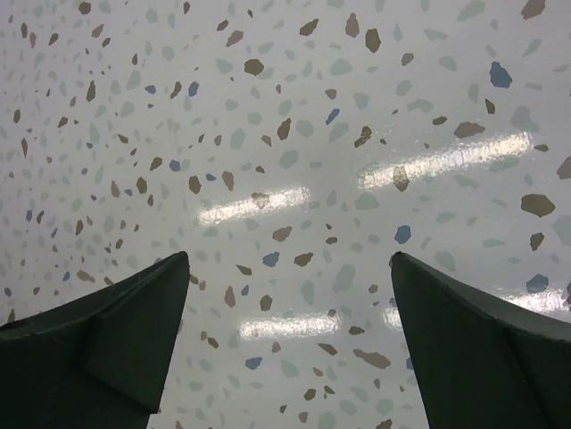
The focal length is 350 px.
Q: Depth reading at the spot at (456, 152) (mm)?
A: Approx. 271 mm.
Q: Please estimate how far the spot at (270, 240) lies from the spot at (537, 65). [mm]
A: Approx. 249 mm.
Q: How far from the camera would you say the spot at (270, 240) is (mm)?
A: Approx. 329 mm.
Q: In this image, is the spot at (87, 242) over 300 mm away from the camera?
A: Yes.
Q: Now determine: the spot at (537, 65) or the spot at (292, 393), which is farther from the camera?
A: The spot at (292, 393).
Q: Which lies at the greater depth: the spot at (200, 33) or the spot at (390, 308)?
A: The spot at (200, 33).
